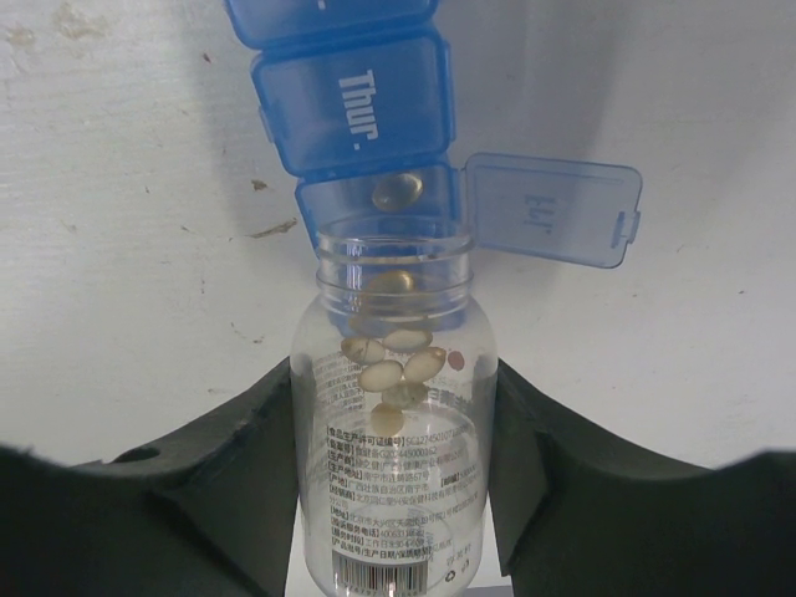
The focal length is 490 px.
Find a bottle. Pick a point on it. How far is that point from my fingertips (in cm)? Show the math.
Where the fingertips would meet: pixel (395, 359), depth ~ 14.9 cm
Bottle: pixel (393, 357), depth ~ 10.5 cm
Ahead = object depth - fingertip depth = 10.5 - 14.9 = -4.4 cm
Right of the fingertips ~ 0.0 cm
Down from the fingertips ~ -0.6 cm
Total distance = sqrt(ahead**2 + right**2 + down**2) = sqrt((-4.4)**2 + 0.0**2 + (-0.6)**2) = 4.4 cm
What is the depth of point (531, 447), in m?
0.09
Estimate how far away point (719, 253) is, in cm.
16.7
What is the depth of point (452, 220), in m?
0.12
